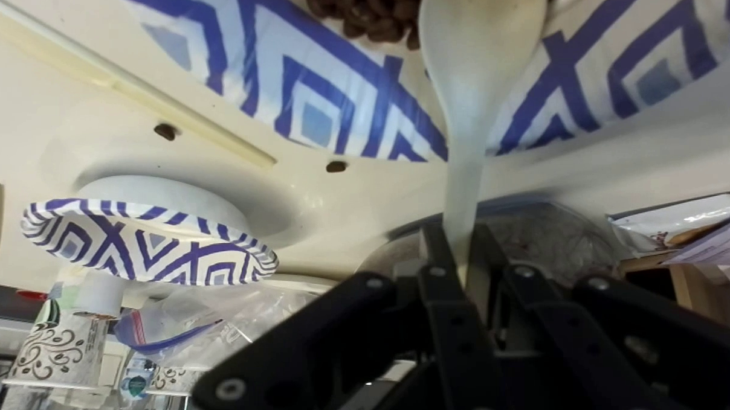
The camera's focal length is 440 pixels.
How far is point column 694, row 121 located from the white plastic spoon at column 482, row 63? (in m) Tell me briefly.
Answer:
They're about 0.120 metres apart.
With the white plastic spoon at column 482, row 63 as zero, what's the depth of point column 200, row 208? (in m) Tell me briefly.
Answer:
Point column 200, row 208 is 0.118 metres farther back.
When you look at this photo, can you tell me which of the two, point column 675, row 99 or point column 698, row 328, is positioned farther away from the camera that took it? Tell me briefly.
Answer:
Probably point column 675, row 99.
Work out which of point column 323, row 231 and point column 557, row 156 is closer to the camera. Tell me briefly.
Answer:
Point column 557, row 156.
